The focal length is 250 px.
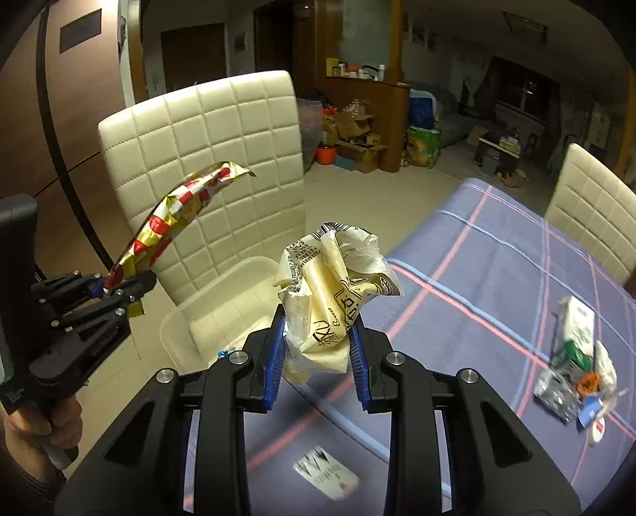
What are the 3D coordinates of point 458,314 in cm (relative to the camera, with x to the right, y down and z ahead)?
(14.6, 6.2, 21.8)

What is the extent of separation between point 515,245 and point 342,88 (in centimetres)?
233.9

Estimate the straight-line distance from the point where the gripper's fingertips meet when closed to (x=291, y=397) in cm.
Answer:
8.6

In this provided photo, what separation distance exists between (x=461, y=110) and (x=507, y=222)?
5.594 metres

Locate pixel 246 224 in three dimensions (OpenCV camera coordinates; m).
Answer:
(-0.155, -0.067, 0.520)

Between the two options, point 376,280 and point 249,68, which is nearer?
point 376,280

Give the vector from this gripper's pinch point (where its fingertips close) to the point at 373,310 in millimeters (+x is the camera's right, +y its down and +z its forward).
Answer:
(53, 17, 98)

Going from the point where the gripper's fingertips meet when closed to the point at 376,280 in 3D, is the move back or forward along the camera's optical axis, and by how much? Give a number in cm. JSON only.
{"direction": "back", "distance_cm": 2.8}

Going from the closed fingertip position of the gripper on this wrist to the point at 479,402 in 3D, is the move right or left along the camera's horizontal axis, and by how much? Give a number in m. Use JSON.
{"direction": "right", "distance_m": 0.045}

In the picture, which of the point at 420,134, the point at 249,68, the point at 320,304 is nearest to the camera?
the point at 320,304

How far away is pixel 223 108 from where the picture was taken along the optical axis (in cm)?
36.4

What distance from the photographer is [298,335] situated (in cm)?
9.5

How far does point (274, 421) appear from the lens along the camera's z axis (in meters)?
0.152

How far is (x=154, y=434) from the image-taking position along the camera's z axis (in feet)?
0.129

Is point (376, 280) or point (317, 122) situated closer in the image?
point (376, 280)

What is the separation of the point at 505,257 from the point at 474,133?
14.754ft

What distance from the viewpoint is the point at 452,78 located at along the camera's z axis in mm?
3864

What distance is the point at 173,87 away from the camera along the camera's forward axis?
2552 millimetres

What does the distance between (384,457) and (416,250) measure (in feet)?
0.771

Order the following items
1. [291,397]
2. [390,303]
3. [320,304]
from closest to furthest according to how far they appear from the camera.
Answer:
[320,304] → [291,397] → [390,303]

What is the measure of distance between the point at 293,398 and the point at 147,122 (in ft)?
1.427

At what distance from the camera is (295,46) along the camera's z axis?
194.6 cm

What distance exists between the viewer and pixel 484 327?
204 millimetres

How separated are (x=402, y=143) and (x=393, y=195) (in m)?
0.609

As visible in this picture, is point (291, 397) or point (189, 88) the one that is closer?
point (291, 397)

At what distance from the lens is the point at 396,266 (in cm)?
27.0

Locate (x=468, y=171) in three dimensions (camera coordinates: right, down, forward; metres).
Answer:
(1.801, -1.000, 2.413)
